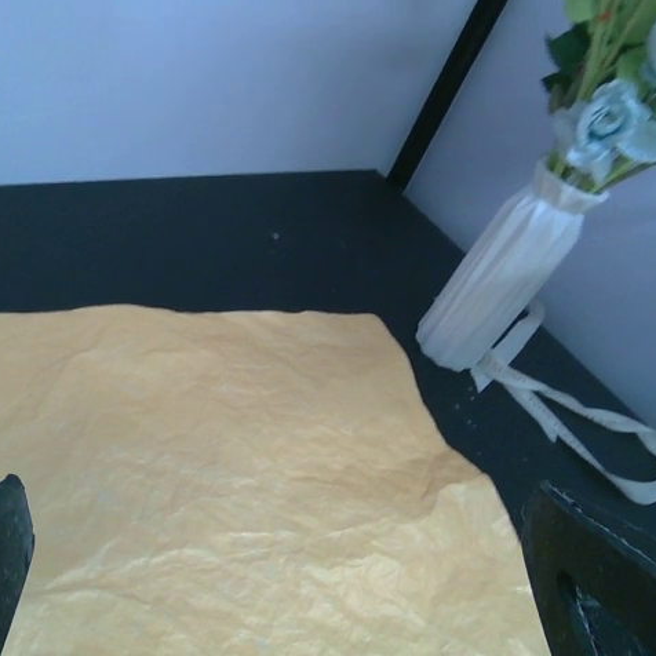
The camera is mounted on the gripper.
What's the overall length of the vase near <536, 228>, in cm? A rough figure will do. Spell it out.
twenty-four centimetres
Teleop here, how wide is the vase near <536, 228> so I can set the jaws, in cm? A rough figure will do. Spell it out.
eight centimetres
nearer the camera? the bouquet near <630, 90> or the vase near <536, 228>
the bouquet
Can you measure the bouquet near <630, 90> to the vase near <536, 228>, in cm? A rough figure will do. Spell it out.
fourteen centimetres
